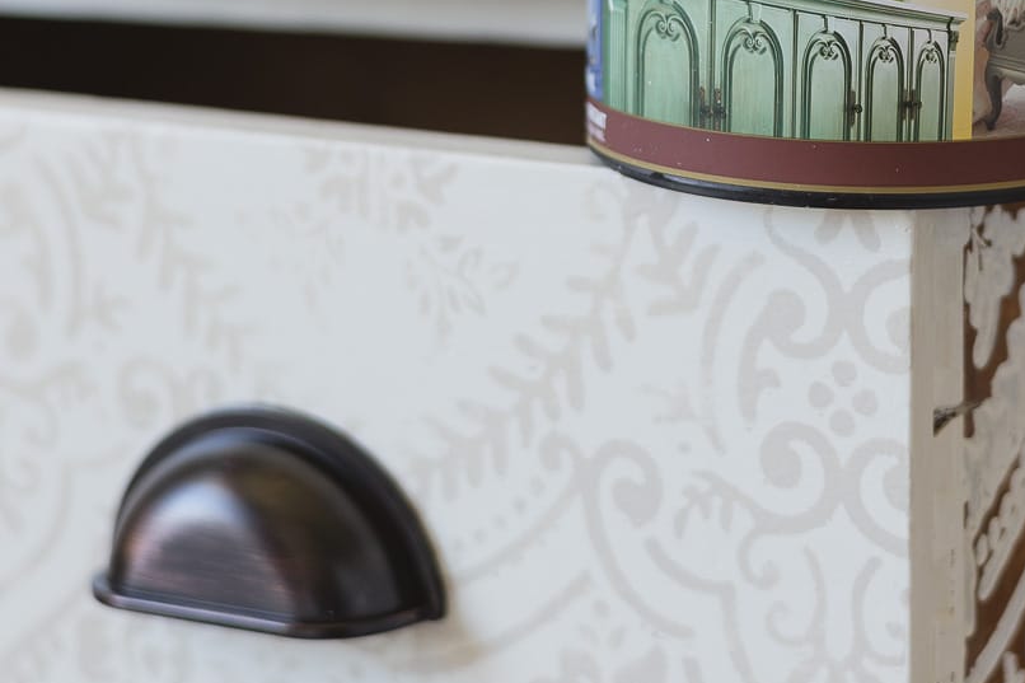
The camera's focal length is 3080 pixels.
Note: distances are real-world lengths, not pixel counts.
The distance of pixel 331,542 from pixel 1010,310 is about 15 centimetres.
A straight line from pixel 913,234 to the dark metal hardware seen at 271,531 would be 16 centimetres long.
Along the camera's viewing axis, pixel 1005,167 is 58 centimetres out.
